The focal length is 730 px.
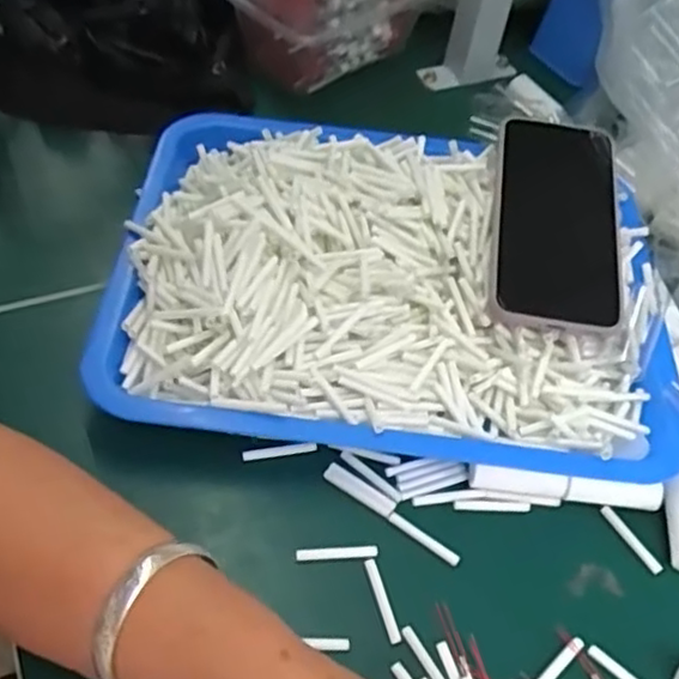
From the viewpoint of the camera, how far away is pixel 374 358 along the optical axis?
41.1cm

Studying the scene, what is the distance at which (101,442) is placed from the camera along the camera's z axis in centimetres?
40.8

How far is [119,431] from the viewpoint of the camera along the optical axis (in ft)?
1.32

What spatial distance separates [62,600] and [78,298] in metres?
0.23

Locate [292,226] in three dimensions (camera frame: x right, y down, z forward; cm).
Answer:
(-2.8, -6.6, 43.4)

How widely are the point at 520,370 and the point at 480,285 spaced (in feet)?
0.20

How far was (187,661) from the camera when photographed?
0.25 m

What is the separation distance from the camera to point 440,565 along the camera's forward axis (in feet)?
1.21

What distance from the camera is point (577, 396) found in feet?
1.37

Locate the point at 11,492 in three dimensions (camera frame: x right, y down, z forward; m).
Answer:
(-0.130, 0.061, 0.284)

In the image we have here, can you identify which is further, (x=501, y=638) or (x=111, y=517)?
(x=501, y=638)

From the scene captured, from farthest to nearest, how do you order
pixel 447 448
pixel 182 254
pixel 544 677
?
pixel 182 254, pixel 447 448, pixel 544 677

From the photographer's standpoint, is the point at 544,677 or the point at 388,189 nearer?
the point at 544,677

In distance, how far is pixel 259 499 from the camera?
38.0 centimetres

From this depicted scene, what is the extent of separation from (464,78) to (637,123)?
0.487ft

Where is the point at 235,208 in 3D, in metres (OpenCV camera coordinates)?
(-0.061, -0.075, 0.423)

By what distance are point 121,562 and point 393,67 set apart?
0.50 meters

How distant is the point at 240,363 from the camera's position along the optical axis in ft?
1.26

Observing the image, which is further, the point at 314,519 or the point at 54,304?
the point at 54,304

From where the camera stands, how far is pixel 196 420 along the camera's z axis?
0.37 metres

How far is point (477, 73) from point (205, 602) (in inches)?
20.32

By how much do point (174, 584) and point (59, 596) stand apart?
4.4cm

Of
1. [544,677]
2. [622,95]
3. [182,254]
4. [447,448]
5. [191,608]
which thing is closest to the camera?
[191,608]
